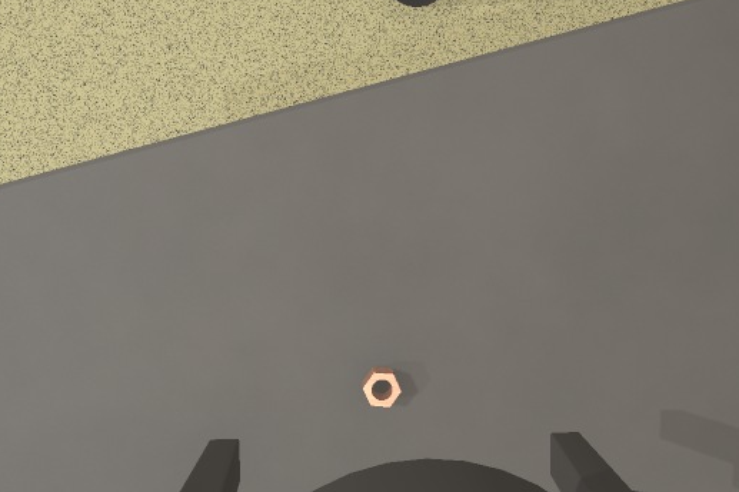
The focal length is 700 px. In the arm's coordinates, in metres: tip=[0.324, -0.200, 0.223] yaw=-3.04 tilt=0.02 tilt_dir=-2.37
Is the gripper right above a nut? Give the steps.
Nut: at (385, 396)
Spot straight below the gripper: (366, 302)
Offset right in the picture ~ 0.006 m
Offset up in the picture ~ -0.036 m
Picture right, in the arm's axes = (cos(yaw), sin(yaw)) = (cos(-3.04), sin(-3.04)) = (-0.995, -0.101)
Picture up, in the arm's axes = (-sin(yaw), cos(yaw)) = (0.101, -0.995)
Move = offset right * picture right + offset up * picture up = 0.006 * (-0.995, -0.101) + (-0.036) * (0.101, -0.995) = (-0.010, 0.035) m
Target = tip + move = (0.324, -0.200) + (-0.010, 0.035) = (0.314, -0.165) m
Length of the move = sqrt((-0.010)**2 + 0.035**2) = 0.036 m
Lined up (within 0.02 m)? 0.036 >= 0.02, so no
